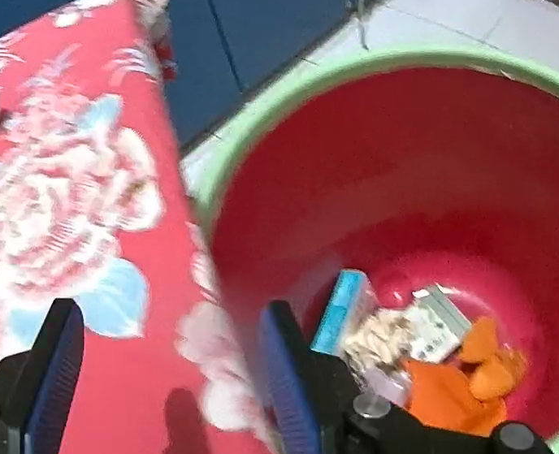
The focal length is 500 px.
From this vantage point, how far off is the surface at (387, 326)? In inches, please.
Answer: about 15.4 in
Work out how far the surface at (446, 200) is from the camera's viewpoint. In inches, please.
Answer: about 14.6 in
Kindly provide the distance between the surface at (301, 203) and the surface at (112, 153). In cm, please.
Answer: about 13.7 cm
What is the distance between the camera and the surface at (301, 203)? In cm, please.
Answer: about 34.0 cm
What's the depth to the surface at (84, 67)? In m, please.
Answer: about 0.313 m
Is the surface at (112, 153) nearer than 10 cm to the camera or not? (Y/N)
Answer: N
